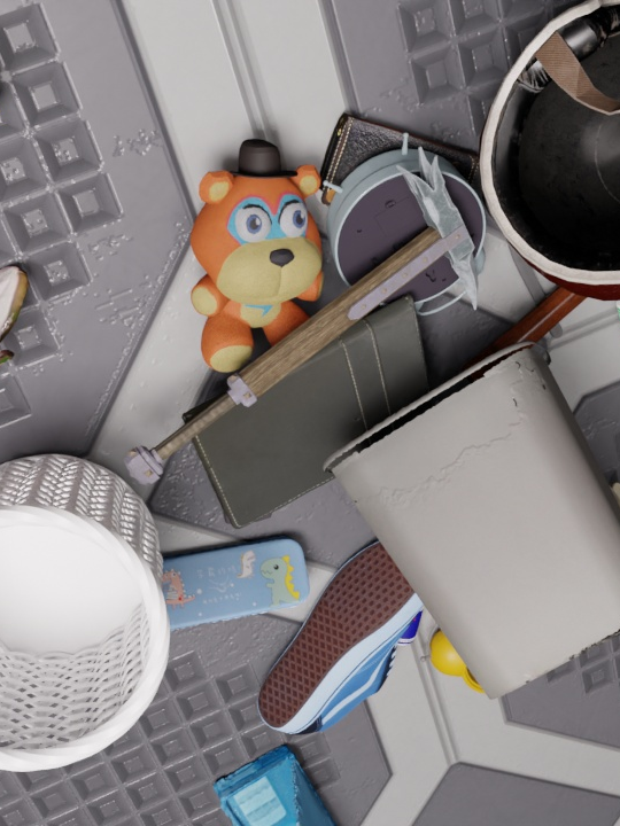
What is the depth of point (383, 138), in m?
0.843
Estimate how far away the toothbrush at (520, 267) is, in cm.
93.0
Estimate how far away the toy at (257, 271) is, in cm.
81.2
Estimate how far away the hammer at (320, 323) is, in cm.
79.9
